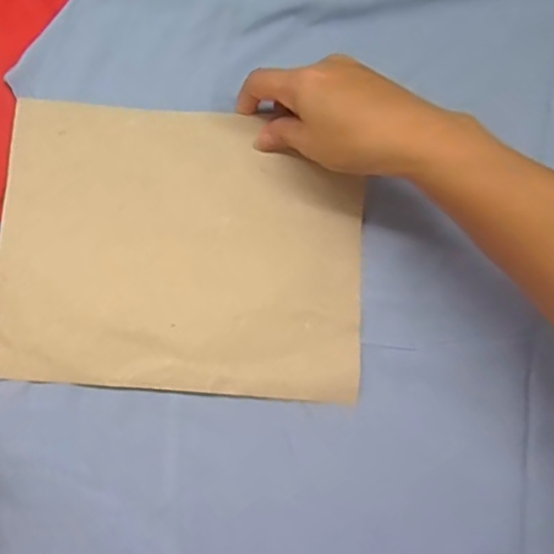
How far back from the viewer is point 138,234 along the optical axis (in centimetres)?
40.5

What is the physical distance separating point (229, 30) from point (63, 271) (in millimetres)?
226

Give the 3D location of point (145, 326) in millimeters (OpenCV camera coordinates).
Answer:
(-90, 34, 389)

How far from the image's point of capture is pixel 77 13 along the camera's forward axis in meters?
0.44

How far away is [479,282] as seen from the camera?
1.451 feet

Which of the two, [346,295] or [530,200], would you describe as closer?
[530,200]

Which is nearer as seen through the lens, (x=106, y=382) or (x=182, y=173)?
(x=106, y=382)

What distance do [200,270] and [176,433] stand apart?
11.2cm

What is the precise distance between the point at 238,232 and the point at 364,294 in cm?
9.8

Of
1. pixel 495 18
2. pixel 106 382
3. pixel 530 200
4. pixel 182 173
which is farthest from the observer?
pixel 495 18

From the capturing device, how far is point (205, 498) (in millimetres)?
377

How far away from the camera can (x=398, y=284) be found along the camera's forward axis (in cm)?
43.8

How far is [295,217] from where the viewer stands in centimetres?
43.2

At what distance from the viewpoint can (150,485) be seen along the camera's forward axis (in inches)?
14.63

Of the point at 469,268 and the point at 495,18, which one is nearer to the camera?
the point at 469,268

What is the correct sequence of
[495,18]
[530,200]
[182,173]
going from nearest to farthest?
[530,200] < [182,173] < [495,18]

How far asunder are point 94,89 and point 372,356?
283mm

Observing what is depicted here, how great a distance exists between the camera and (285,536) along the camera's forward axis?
381mm

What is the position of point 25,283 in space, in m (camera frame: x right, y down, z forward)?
(-0.172, 0.004, 0.382)

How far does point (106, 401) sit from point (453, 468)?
9.32 inches

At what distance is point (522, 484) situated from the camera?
0.42 metres

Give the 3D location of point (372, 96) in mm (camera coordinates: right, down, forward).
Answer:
(53, -105, 375)

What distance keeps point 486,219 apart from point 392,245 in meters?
0.10
